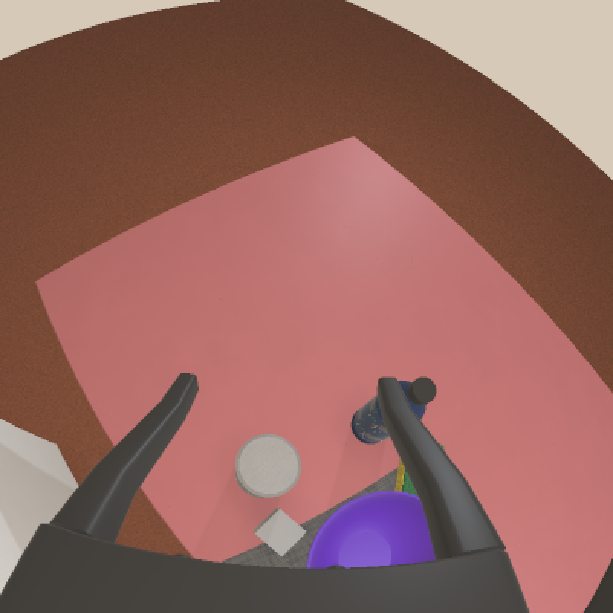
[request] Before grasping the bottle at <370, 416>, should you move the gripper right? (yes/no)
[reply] yes
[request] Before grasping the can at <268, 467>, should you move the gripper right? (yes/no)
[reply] no
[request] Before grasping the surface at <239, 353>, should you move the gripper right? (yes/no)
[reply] no
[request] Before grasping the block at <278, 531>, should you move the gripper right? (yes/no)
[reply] no
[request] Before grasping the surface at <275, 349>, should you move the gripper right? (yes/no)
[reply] no
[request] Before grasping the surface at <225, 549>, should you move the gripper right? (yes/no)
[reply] no
